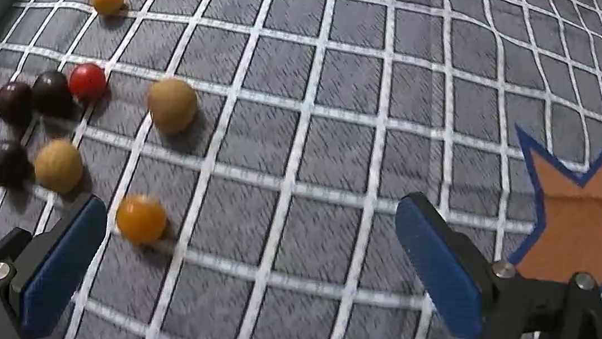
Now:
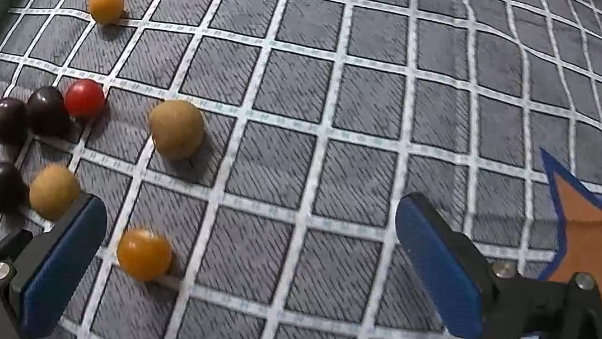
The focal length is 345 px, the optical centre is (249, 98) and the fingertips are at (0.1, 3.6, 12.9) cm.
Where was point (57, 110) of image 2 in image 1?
[61, 92]
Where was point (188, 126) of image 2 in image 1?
[183, 103]
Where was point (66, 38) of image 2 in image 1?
[69, 28]
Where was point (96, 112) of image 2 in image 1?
[98, 93]
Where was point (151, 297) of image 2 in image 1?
[146, 262]
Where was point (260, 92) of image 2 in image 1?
[249, 73]
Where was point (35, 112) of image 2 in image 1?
[40, 94]
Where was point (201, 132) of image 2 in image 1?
[195, 109]
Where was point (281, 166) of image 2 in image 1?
[267, 139]
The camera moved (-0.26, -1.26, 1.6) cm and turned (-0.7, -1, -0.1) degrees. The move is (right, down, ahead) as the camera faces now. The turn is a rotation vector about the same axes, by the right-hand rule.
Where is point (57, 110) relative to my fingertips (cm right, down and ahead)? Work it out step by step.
Same point in image 1: (61, 92)
Lens distortion: too large to triangulate
Depth by eye ≈ 16.1 cm
Right of the camera ≈ -10.1 cm
Down from the camera ≈ 0.6 cm
Offset = (right, down, depth) - fingertips = (-10.1, 0.6, 16.1) - (0.1, 3.6, 12.9) = (-10.2, -3.0, 3.2) cm
Is that point where the fingertips would close? no
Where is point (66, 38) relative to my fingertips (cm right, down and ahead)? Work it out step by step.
Same point in image 1: (69, 28)
Lens distortion: too large to triangulate
Depth by eye ≈ 20.2 cm
Right of the camera ≈ -12.1 cm
Down from the camera ≈ -4.0 cm
Offset = (right, down, depth) - fingertips = (-12.1, -4.0, 20.2) - (0.1, 3.6, 12.9) = (-12.2, -7.6, 7.3) cm
Is that point where the fingertips would close? no
